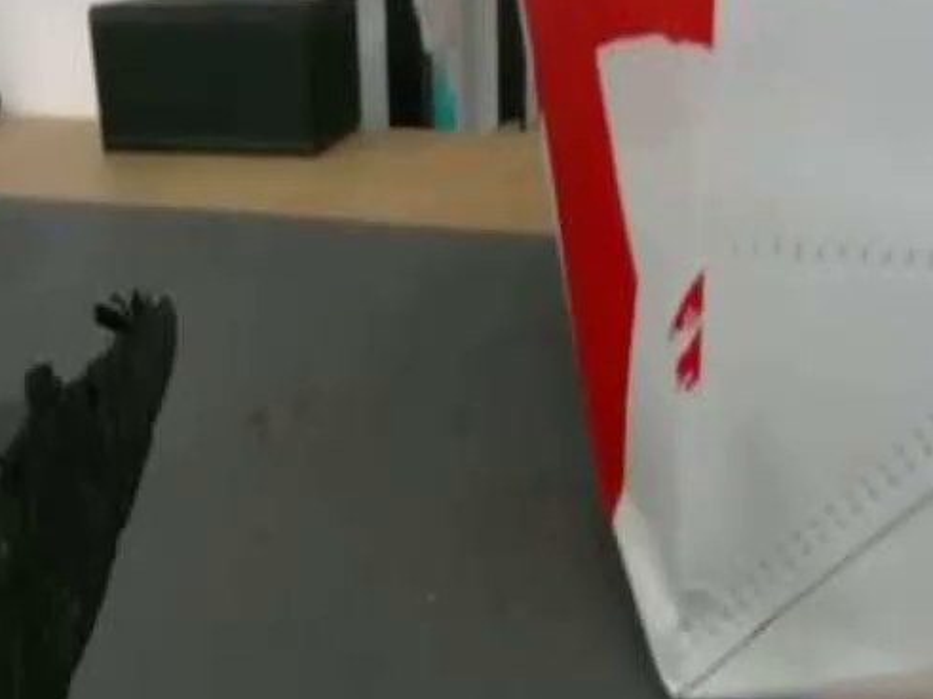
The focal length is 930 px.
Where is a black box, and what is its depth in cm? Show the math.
Location: (198, 71)
Edges: (95, 72), (358, 72)
Size in pixels = 358 − 95 = 263 px
Actual size ≈ 22.6 cm
Depth = focal length × actual size / size in pixels = 930 × 22.6 / 263 = 79.9 cm
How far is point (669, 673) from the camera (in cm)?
26.0
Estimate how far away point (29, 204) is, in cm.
70.7
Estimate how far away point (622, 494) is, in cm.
26.1
